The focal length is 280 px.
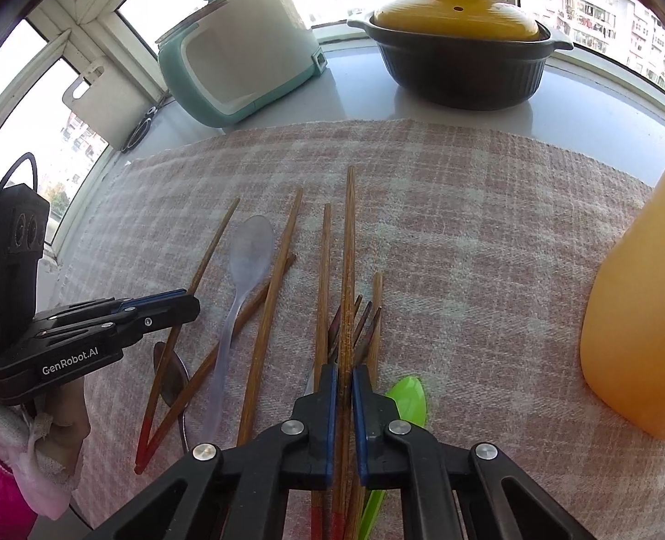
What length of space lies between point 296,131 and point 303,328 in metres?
0.18

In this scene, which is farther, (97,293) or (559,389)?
(97,293)

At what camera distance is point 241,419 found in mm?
142

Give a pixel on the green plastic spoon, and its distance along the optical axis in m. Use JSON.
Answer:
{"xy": [408, 401], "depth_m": 0.118}

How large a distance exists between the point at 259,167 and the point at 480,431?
24.8 cm

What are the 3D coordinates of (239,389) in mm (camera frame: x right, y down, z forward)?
(-57, 71, 154)

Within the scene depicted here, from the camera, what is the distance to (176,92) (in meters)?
0.21

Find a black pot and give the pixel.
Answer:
(463, 66)

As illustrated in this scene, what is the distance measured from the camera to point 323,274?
0.17 metres

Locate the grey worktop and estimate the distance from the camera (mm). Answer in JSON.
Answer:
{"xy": [360, 103], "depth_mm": 234}

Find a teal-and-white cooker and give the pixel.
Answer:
[241,57]

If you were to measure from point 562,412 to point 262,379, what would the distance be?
168 mm

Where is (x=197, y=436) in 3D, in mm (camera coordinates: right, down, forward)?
(-92, 108, 149)

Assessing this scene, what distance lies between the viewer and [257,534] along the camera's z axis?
3.4 cm

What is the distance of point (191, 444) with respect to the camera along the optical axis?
0.15 meters

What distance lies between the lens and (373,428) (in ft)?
0.24

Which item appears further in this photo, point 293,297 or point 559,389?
point 293,297

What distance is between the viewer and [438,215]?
0.16 meters

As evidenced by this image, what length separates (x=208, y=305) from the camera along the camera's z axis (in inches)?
7.37

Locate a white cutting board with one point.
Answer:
(103, 103)

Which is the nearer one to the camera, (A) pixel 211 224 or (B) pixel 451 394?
(B) pixel 451 394

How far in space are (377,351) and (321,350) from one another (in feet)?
0.10
